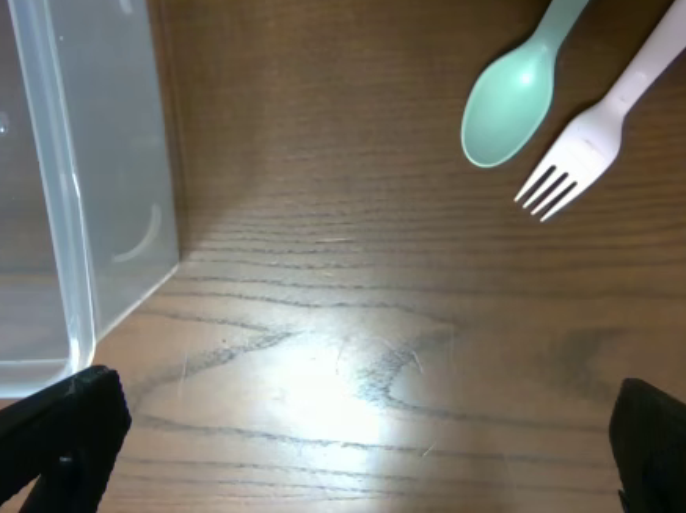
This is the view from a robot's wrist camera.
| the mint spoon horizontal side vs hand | right |
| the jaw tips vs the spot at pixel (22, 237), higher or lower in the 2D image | lower |
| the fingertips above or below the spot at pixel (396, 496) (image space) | above |
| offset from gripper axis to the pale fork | 9.5cm right and 0.7cm up |
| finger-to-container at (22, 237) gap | 24.3cm |
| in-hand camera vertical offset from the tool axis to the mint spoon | 3.5cm up |
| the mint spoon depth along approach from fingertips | 15.4cm |
